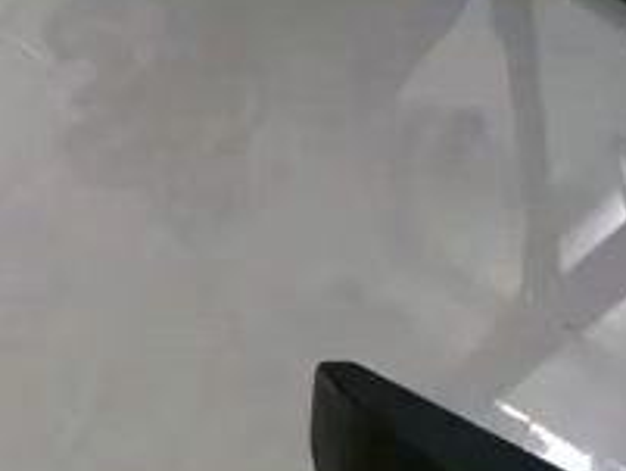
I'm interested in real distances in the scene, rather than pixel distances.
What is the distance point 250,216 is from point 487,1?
33.4cm

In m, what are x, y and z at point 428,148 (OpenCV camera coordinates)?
(0.044, -0.036, 0.439)

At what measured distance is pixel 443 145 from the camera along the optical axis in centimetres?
44.9

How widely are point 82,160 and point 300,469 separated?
0.360 ft

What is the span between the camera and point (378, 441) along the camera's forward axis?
9.2 centimetres

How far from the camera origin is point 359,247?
1.171 ft

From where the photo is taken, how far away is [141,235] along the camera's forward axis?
11.40 inches

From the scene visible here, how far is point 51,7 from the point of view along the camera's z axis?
34.5cm

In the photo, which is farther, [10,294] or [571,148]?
[571,148]

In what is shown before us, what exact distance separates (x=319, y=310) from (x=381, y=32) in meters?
0.21

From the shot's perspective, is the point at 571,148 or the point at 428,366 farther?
the point at 571,148

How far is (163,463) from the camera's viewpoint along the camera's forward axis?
235 millimetres

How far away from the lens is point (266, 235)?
32.8 centimetres

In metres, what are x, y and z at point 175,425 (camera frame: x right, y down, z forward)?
(-0.034, 0.047, 0.247)

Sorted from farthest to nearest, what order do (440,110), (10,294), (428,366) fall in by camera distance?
(440,110)
(428,366)
(10,294)

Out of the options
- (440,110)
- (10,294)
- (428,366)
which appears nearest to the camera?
(10,294)

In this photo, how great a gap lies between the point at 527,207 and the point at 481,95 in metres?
0.08

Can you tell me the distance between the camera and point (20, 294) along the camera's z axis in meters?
0.24

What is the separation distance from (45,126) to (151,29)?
0.298 ft

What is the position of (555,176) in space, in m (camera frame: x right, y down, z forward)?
(0.105, -0.027, 0.495)

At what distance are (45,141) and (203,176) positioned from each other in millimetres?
59

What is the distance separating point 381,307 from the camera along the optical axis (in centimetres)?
33.9
